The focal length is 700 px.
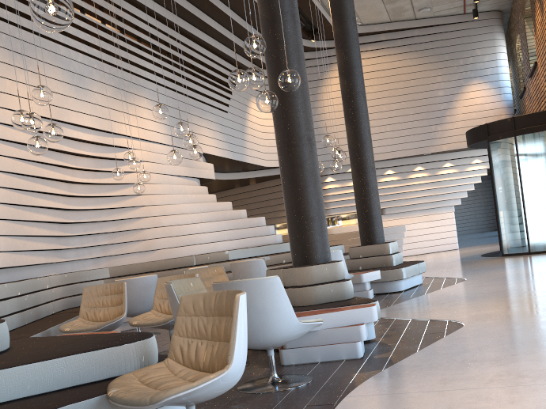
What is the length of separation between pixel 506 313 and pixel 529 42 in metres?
11.2

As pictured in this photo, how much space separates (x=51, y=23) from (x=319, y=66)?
54.3 feet

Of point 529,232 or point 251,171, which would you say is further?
point 251,171

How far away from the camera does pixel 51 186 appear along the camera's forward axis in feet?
30.0

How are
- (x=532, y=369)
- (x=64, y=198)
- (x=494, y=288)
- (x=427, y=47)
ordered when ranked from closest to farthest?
(x=532, y=369) < (x=494, y=288) < (x=64, y=198) < (x=427, y=47)

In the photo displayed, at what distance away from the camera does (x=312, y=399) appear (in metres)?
4.16

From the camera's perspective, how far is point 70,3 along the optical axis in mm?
2764

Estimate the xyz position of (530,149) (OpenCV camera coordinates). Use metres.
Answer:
(5.09, -1.08, 14.03)

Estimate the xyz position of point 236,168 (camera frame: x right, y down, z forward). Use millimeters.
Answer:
(-932, -890, 17750)

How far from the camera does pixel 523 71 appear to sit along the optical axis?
62.5ft

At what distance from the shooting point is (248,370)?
17.7 ft

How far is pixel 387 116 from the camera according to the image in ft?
61.6

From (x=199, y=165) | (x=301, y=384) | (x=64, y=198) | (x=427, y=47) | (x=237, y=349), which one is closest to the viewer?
(x=237, y=349)

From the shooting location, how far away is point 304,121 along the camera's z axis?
21.5ft

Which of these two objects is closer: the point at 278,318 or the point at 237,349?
the point at 237,349

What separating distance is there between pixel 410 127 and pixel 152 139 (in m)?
9.07

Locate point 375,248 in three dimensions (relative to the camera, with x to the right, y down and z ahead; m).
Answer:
(1.55, 0.66, 10.55)

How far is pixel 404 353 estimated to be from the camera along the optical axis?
5274mm

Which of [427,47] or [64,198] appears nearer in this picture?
[64,198]

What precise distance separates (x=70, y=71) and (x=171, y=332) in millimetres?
4452

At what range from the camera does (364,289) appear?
31.3 ft

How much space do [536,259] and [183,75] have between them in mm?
7360

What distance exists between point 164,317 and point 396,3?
1235 centimetres
